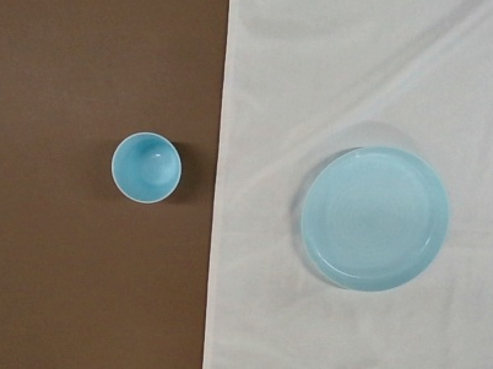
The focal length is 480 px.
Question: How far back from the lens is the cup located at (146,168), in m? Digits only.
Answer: 0.588

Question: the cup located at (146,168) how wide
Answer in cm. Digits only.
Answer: 8.4

